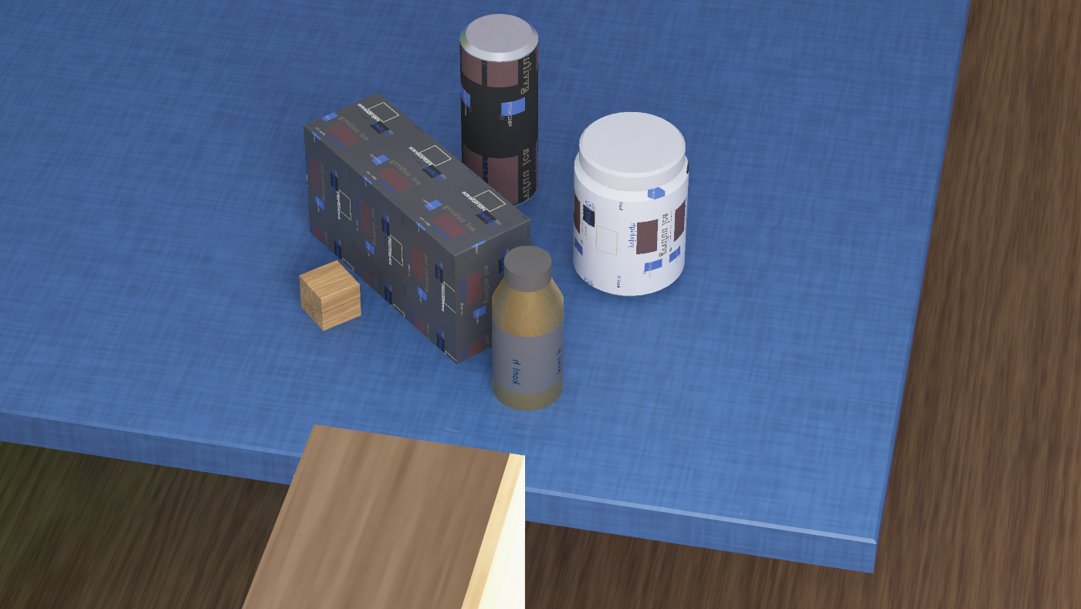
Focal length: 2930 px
Q1. I'd like the distance from the camera to the point at (510, 54). Tell me briefly.
A1. I'd say 6.4 ft.

Q2. How far from the camera would you say the block at pixel (330, 295) is? Tell me briefly.
A2. I'd say 6.3 ft.

Q3. So how far away from us is the point at (215, 273) in this picture? Tell me briefly.
A3. Estimated at 6.5 ft.

Q4. Okay, how far behind the bottle at pixel (527, 331) does the point at (902, 461) sit? Tell me briefly.
A4. Around 3.2 ft deeper.

Q5. Along the viewing direction, how far away is the jar at pixel (630, 204)? Tell me briefly.
A5. 6.3 ft.

